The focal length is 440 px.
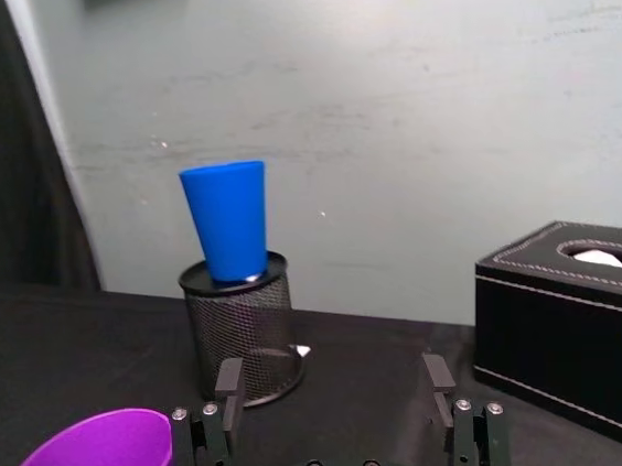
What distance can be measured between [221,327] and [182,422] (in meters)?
0.171

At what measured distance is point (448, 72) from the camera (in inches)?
23.19

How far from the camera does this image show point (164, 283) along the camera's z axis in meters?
0.952

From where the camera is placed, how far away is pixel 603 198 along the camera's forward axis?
0.558 metres

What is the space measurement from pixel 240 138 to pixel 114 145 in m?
0.319

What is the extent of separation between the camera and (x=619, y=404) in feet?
0.824

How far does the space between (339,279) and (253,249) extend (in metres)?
0.462

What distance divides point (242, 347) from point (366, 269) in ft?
1.461

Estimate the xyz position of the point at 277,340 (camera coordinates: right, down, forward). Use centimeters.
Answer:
(-2.5, 8.0, 32.2)

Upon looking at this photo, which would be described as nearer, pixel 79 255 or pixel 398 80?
pixel 398 80

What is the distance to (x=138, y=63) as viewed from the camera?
804 millimetres

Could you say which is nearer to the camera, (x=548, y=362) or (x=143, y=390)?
(x=548, y=362)

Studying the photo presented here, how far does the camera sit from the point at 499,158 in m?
0.595

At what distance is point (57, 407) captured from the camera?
13.65 inches

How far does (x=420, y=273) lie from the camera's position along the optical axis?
0.694 meters

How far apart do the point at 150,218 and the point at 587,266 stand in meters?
0.819

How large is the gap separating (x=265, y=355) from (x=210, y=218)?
10.7 cm

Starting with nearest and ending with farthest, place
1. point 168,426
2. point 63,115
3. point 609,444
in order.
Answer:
point 168,426
point 609,444
point 63,115

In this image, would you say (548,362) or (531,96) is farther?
(531,96)

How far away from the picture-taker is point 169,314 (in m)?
0.503

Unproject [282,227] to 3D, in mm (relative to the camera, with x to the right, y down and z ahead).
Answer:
(-51, -10, 777)

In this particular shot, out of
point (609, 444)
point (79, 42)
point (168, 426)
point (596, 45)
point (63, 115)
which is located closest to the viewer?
point (168, 426)

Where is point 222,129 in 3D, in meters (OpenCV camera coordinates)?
(-0.158, -0.185, 0.769)
